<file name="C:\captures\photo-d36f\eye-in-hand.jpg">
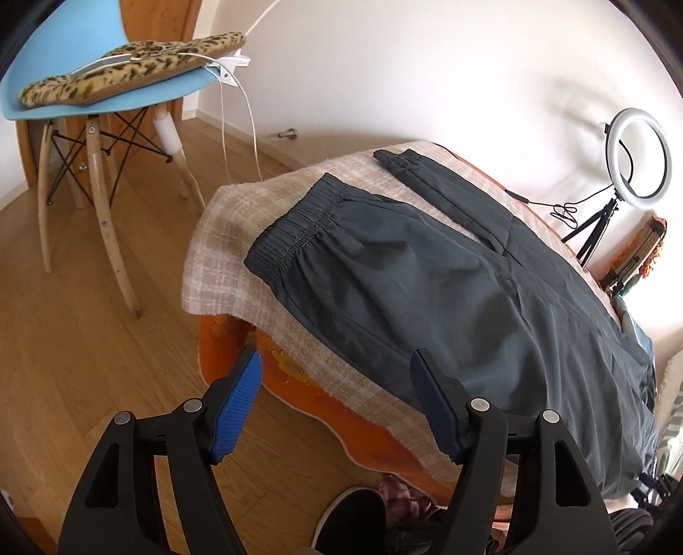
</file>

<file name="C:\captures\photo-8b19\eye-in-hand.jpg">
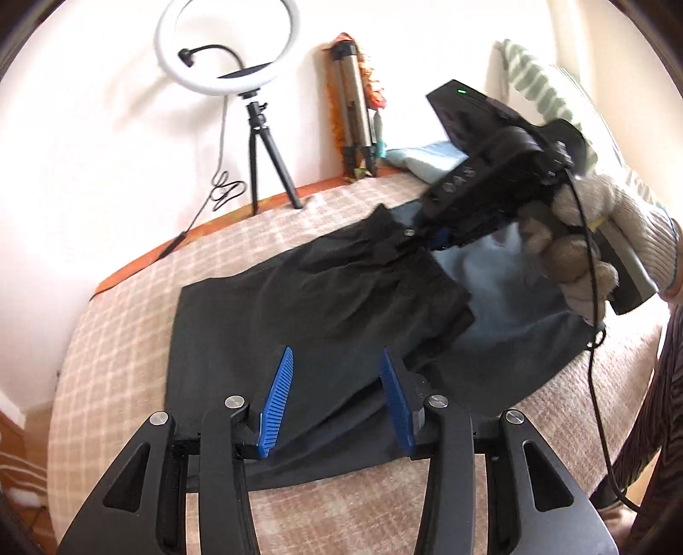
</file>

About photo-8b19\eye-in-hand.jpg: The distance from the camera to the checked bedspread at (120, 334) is 27 cm.
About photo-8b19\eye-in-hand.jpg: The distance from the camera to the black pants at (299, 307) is 22 cm.
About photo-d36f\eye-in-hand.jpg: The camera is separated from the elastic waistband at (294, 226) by 17 cm.
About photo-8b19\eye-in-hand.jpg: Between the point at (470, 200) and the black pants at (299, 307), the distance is 16 cm.
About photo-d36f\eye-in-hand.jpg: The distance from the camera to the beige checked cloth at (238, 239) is 20 cm.
